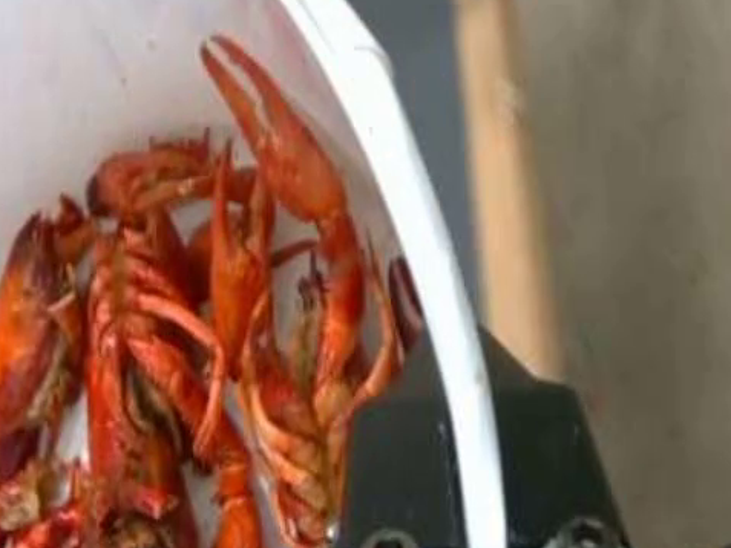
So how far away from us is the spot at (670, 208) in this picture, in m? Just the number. 1.085
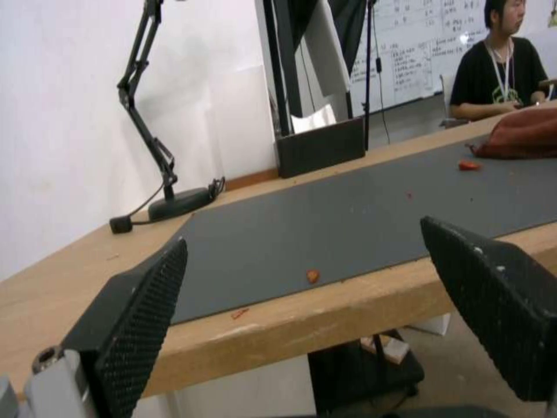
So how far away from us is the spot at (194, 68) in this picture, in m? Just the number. 0.746
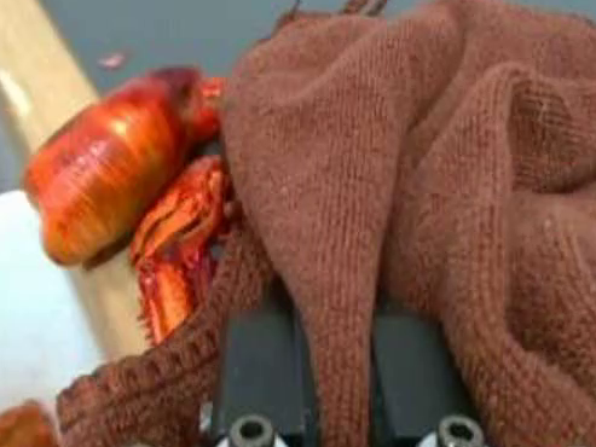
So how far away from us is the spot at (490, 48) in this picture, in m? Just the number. 0.175
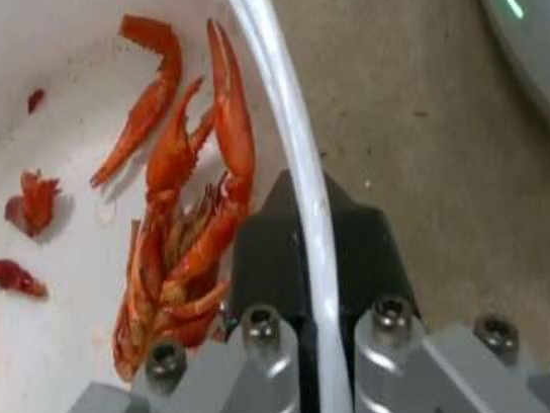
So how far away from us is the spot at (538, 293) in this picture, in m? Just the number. 0.678
